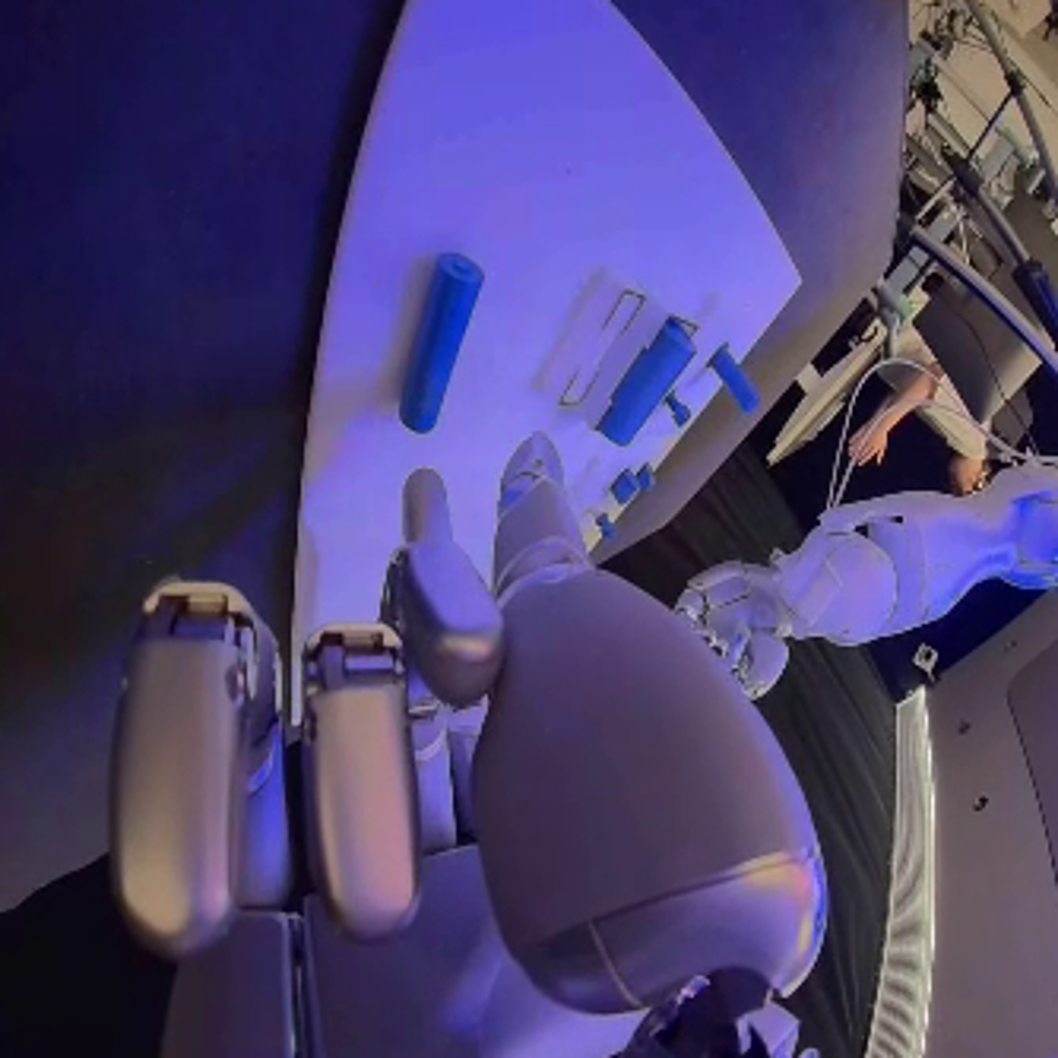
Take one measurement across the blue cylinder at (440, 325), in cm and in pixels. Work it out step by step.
True size ≈ 4.9 cm
Endpoints: (408, 425), (464, 256)
Apparent size = √((464 − 408)² + (425 − 256)²) = 178 px
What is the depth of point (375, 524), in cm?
18.8
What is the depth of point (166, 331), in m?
0.075
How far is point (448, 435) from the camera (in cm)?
17.7
